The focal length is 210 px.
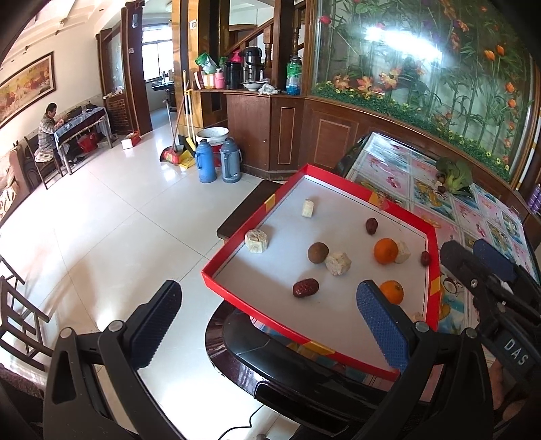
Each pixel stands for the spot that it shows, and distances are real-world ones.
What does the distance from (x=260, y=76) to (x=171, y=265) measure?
1.546m

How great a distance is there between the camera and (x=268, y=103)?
1.276 meters

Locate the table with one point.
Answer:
(480, 216)

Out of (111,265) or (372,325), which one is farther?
(111,265)

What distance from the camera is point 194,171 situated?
1834 millimetres

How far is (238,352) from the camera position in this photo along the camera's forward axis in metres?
0.172

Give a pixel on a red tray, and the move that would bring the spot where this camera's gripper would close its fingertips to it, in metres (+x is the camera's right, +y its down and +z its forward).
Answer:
(358, 191), offset (0.153, -0.088, 0.195)

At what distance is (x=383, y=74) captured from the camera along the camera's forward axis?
3.056ft

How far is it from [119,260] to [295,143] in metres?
1.524

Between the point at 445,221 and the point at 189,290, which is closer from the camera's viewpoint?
the point at 445,221

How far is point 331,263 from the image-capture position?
8.80 inches

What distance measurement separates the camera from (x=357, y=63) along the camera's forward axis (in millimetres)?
980

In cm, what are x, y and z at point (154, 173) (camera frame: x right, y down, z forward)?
(-114.0, -49.7, 182.3)

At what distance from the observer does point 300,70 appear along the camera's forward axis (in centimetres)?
114.5

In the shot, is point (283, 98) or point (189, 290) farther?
point (283, 98)

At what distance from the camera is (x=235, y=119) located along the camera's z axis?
1.509 metres

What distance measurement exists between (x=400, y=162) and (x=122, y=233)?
65.14 inches

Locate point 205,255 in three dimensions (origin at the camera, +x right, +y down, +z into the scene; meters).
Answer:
(-0.368, 0.187, 1.176)

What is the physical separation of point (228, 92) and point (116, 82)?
3.056 metres
